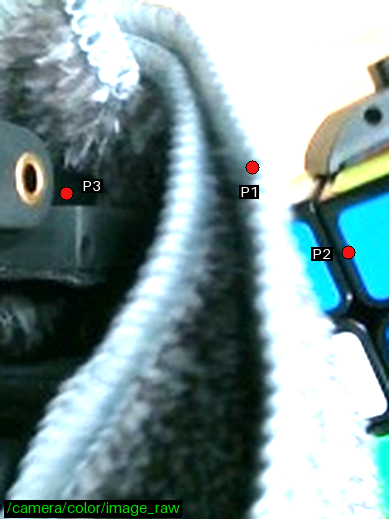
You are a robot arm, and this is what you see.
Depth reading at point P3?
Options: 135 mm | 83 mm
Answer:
83 mm
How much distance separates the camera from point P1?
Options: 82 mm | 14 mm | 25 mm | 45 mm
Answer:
82 mm
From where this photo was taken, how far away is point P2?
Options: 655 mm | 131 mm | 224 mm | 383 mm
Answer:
131 mm
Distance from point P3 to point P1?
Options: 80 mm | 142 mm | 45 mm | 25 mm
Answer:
25 mm
